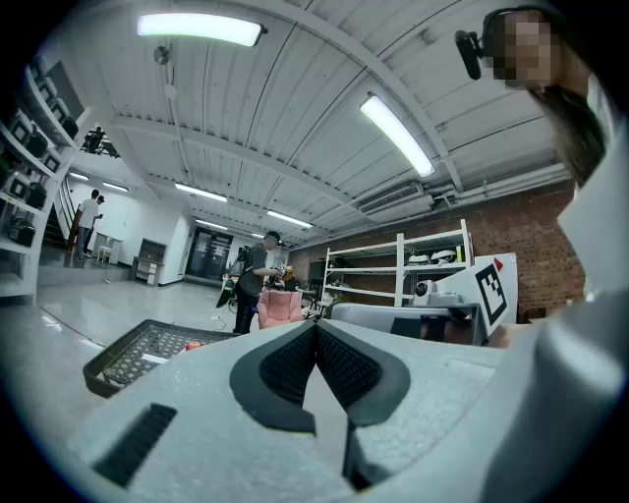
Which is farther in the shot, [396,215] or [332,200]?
[332,200]

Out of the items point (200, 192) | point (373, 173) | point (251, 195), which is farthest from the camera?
point (251, 195)

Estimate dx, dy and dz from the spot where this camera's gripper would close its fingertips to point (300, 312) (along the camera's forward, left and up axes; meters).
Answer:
(1.996, 0.218, -0.936)

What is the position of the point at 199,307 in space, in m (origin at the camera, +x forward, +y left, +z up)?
(2.843, 2.713, -1.419)

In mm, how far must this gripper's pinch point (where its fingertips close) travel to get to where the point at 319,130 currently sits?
2257

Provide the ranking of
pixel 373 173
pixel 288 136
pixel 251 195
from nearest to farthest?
pixel 288 136 → pixel 373 173 → pixel 251 195

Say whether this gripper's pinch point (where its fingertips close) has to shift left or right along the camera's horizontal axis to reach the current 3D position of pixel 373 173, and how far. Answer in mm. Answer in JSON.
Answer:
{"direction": "right", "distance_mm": 1023}

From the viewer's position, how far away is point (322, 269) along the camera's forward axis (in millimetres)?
4720

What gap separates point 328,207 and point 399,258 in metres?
2.170

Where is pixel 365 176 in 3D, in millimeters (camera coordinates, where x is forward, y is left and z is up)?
(2426, -906, 1262)

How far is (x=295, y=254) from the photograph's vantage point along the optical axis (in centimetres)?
730.7

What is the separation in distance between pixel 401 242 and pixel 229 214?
543.0cm

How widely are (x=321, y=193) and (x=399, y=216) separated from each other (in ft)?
5.801

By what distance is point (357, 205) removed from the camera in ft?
10.581

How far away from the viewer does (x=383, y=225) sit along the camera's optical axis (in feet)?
11.069

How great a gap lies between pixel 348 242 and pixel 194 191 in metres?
4.245

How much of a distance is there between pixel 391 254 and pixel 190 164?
15.866 ft

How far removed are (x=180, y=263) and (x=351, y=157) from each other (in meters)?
6.763

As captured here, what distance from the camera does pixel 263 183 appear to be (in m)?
3.005

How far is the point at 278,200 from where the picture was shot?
368.7 cm

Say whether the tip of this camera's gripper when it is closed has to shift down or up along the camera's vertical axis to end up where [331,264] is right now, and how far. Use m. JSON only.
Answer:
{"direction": "down", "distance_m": 0.417}

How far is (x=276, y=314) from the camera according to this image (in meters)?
2.233

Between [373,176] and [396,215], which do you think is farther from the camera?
[396,215]

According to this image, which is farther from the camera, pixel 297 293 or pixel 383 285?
pixel 383 285

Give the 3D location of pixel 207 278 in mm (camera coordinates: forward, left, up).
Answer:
(5135, 4251, -1266)

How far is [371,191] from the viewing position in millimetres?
2681

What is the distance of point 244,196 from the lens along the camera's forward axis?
3656 millimetres
